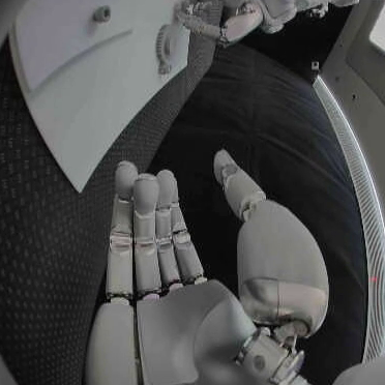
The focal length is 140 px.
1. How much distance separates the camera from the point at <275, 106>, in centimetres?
about 130.5 centimetres
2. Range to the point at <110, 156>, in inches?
about 7.7 inches
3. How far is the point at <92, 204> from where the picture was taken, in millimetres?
about 178 millimetres
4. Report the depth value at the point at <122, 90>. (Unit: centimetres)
about 16.7 centimetres
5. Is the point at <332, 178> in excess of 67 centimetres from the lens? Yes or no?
yes
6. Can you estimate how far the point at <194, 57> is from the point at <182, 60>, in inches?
about 4.7 inches
